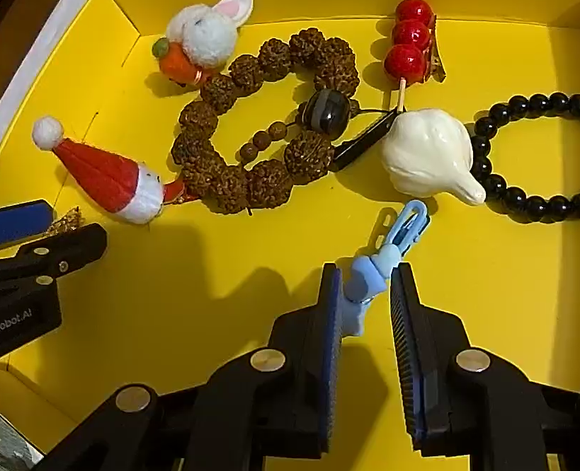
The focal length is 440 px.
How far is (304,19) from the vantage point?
0.763ft

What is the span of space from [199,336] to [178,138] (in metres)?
0.093

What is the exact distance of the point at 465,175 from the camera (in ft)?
0.457

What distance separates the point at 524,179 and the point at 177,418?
0.494 ft

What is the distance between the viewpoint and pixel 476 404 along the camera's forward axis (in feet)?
0.233

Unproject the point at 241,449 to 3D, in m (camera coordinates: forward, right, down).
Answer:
(0.063, -0.008, 0.034)

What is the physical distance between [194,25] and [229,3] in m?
0.032

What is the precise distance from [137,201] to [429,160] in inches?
5.22

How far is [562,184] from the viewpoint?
149 mm

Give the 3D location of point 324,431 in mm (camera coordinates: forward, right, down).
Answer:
(72, 5, 35)

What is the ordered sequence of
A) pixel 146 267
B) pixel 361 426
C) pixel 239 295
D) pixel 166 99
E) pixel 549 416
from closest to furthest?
1. pixel 549 416
2. pixel 361 426
3. pixel 239 295
4. pixel 146 267
5. pixel 166 99

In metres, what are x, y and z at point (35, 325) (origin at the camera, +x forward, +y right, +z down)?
(0.135, -0.091, 0.035)

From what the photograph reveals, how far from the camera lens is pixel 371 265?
0.501 ft

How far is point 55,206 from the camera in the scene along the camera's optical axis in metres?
0.251

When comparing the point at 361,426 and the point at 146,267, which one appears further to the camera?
the point at 146,267

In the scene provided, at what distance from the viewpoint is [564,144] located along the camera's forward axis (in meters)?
0.154

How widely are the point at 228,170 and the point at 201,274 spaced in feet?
0.155

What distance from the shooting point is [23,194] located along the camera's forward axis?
0.231 m

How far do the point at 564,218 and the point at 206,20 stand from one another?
0.640 feet

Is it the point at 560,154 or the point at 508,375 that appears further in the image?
the point at 560,154

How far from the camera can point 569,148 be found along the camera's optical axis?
0.153m

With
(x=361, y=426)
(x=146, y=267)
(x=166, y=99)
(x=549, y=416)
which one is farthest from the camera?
(x=166, y=99)
